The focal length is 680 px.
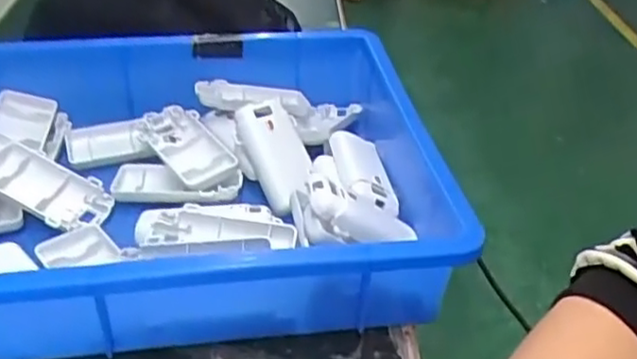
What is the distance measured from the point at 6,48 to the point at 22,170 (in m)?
0.155

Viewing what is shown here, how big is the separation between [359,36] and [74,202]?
0.922 ft

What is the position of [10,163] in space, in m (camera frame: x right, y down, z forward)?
(-0.233, -0.012, 0.515)

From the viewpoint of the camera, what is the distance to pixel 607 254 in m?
0.338

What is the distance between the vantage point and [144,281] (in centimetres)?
35.5

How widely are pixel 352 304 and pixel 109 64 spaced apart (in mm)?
322

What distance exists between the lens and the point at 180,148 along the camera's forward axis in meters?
0.545

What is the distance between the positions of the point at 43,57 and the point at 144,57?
0.304ft

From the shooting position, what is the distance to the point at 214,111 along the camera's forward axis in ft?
1.923

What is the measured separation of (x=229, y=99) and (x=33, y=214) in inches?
7.44

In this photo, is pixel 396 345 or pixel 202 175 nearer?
pixel 396 345

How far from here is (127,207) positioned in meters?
0.509

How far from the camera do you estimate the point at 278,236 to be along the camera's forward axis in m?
0.449

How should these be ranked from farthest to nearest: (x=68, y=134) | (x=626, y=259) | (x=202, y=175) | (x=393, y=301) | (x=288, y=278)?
(x=68, y=134), (x=202, y=175), (x=393, y=301), (x=288, y=278), (x=626, y=259)

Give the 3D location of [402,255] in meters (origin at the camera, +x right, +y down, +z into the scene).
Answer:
(0.046, 0.042, 0.372)

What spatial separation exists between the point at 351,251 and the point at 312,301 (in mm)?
48

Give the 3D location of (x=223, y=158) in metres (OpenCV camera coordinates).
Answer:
(-0.074, -0.017, 0.532)

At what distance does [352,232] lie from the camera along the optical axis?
1.365ft

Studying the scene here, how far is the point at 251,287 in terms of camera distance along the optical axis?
0.371 m

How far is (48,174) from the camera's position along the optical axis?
510 millimetres

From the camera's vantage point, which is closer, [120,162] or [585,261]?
[585,261]

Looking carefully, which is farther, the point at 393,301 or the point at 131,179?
the point at 131,179

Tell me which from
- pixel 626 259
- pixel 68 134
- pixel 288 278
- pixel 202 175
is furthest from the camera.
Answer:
pixel 68 134
